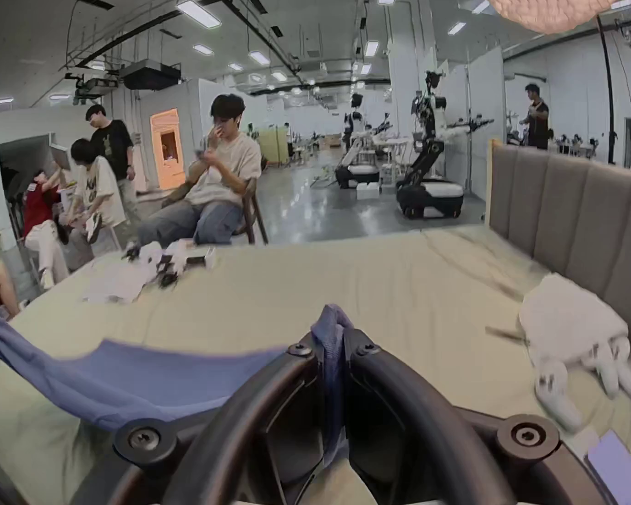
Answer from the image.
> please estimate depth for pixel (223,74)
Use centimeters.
roughly 637.6 cm
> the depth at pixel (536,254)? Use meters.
roughly 0.631 m
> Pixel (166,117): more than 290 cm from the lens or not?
yes
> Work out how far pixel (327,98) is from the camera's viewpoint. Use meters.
roughly 6.641 m
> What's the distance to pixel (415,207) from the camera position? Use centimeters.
roughly 243.4 cm
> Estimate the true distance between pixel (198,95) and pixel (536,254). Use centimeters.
roughly 777.2 cm
